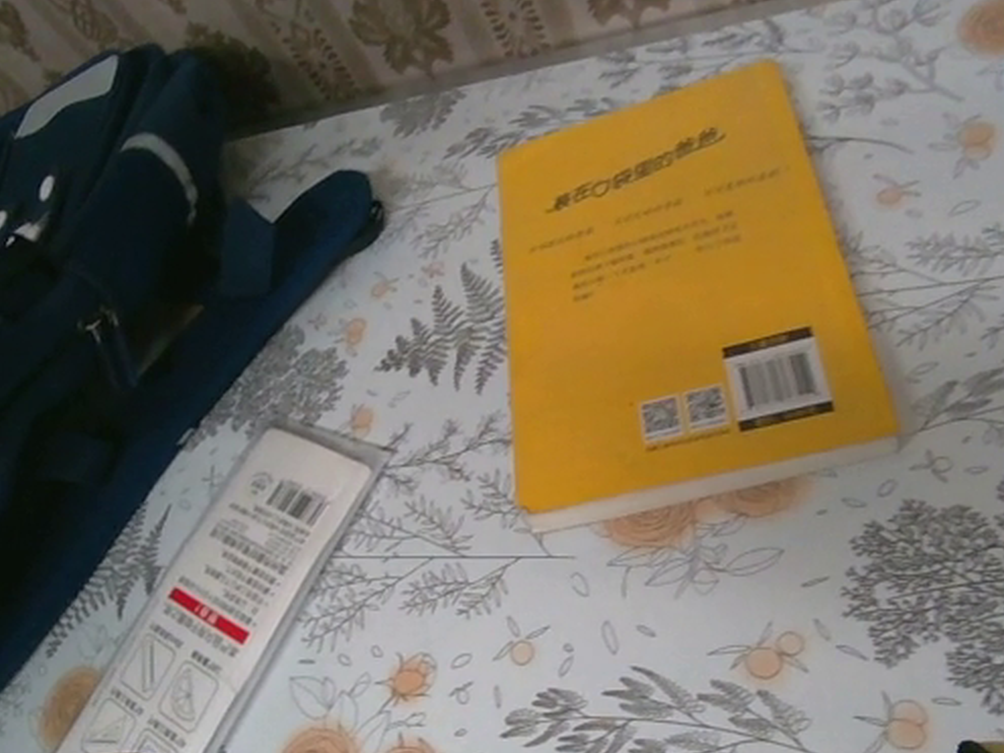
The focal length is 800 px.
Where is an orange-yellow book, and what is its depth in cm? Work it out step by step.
Pixel: (694, 362)
Opposite edges: (510, 350), (838, 253)
Size in the image = sqrt((838 - 510)^2 + (350 - 253)^2) = 342 px
True size ≈ 13.9 cm
Depth = focal length * true size / size in the image = 800 * 13.9 / 342 = 32.5 cm
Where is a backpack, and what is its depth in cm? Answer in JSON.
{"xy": [94, 236], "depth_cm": 38.4}
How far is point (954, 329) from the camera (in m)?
0.294
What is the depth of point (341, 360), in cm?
40.8
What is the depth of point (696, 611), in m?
0.284
